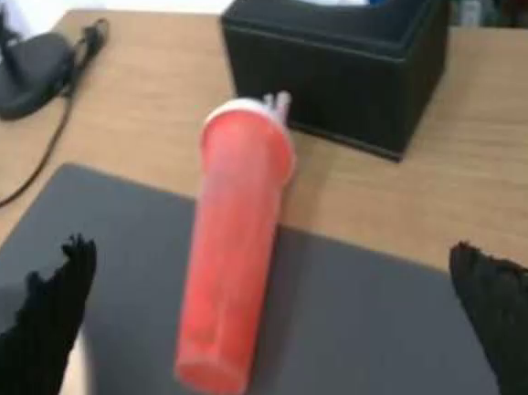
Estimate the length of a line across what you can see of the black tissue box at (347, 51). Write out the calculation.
Real span ≈ 22.5 cm
Opposite edges: (224, 40), (444, 61)
Span in pixels = √((444 − 224)² + (61 − 40)²) = 221 px
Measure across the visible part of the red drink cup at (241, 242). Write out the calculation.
Real span ≈ 6.5 cm
Opposite edges: (192, 237), (271, 246)
Span in pixels = √((271 − 192)² + (246 − 237)²) = 80 px
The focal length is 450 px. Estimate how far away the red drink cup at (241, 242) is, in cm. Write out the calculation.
Depth = focal length × real span / span in pixels = 450 × 6.5 / 80 = 36.6 cm
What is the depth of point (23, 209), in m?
0.537
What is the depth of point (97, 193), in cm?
52.1
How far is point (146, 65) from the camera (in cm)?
64.0
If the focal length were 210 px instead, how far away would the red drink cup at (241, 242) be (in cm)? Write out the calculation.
Depth = focal length × real span / span in pixels = 210 × 6.5 / 80 = 17.1 cm
